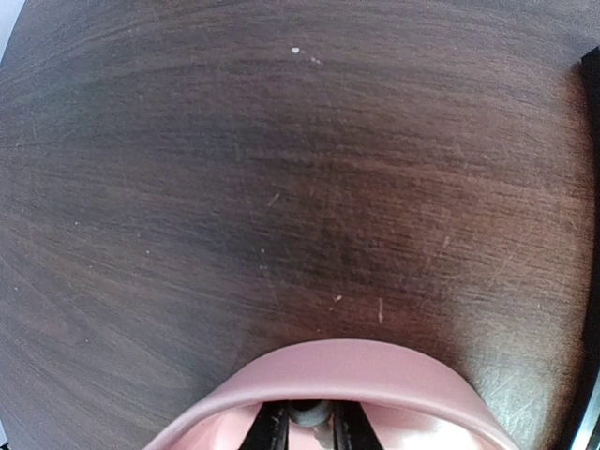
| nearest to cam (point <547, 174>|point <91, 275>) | Point <547, 174>. |
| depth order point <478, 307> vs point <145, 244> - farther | Point <145, 244>. |
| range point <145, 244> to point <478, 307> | 5.1 inches. |
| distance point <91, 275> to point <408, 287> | 5.5 inches. |
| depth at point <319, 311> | 4.1 inches. |
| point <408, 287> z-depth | 3.9 inches. |
